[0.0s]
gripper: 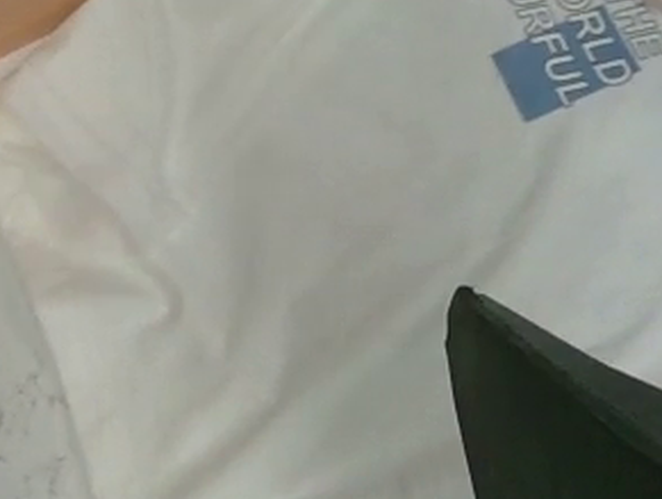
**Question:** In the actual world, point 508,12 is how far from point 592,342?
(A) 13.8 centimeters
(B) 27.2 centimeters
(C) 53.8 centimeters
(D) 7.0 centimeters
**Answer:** A

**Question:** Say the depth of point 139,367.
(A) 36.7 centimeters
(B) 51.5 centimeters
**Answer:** A

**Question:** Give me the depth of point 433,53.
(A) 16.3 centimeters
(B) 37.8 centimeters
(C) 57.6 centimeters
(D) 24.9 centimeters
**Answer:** B

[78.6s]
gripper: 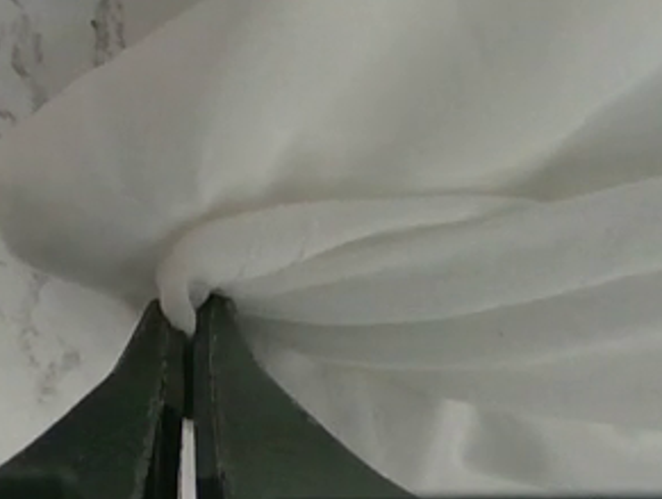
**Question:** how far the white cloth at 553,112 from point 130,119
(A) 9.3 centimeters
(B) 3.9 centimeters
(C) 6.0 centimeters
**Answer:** C

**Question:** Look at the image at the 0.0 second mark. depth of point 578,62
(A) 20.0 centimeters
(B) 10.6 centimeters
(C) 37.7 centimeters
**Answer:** C

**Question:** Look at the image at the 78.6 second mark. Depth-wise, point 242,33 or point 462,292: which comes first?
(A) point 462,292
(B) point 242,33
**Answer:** B

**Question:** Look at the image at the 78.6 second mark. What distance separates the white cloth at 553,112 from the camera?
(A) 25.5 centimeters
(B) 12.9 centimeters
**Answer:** B

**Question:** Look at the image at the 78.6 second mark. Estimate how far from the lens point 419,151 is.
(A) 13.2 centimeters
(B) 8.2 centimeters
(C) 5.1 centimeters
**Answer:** A

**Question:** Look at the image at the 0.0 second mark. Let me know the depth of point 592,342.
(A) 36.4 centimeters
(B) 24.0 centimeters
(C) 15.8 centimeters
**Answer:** A

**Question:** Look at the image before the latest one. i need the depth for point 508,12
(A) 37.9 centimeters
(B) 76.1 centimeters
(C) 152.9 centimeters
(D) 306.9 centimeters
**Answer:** A

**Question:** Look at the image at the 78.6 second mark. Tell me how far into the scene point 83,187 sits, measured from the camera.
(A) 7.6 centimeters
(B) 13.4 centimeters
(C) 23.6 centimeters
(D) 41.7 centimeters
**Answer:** B

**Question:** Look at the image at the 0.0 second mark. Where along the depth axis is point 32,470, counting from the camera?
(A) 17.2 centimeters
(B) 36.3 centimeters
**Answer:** B

